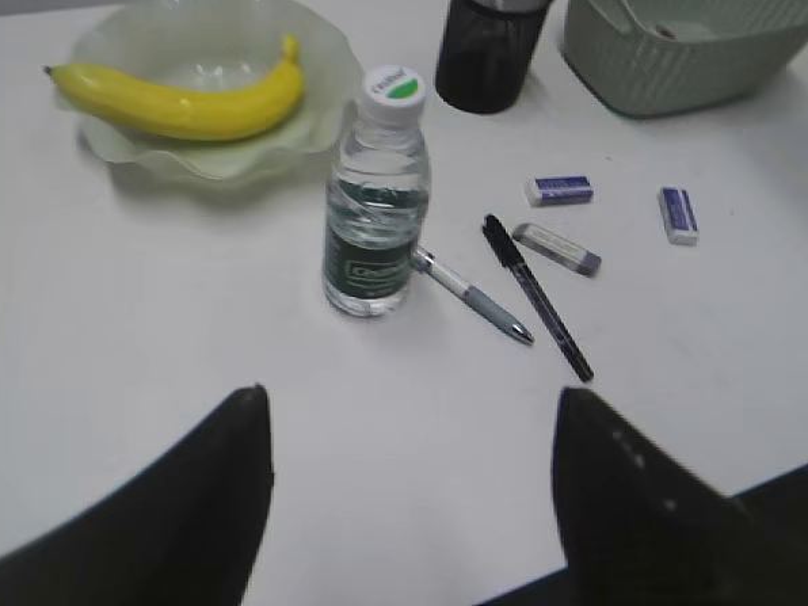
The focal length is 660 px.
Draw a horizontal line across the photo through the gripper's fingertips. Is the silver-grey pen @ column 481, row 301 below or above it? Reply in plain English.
In the photo, the silver-grey pen @ column 481, row 301 is above the gripper's fingertips.
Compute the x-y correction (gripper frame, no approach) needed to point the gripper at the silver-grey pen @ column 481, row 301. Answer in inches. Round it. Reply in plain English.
The in-plane displacement from the gripper axis to the silver-grey pen @ column 481, row 301 amounts to 2 in right and 5 in down.
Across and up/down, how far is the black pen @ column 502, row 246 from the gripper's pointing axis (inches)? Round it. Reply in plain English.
To line the gripper up with the black pen @ column 502, row 246 in its own frame, it should move 3 in right and 4 in down.
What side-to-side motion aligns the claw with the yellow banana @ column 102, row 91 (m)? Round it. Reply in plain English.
The lateral shift required before the jaws line up with the yellow banana @ column 102, row 91 is 0.21 m left.
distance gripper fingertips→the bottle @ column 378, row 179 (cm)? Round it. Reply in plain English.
Right now, the bottle @ column 378, row 179 is 23 cm from the gripper tips.
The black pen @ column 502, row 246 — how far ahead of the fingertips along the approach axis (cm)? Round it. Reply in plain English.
Along where the gripper points, the separation between its tips and the black pen @ column 502, row 246 is 35 cm.
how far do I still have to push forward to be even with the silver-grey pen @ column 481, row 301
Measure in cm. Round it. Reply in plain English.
The approach depth from the fingertips to the silver-grey pen @ column 481, row 301 is about 30 cm.
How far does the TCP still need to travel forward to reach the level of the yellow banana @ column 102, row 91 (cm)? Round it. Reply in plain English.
Counting only the direction the gripper points, the yellow banana @ column 102, row 91 is ahead of the jaw tips by 37 cm.
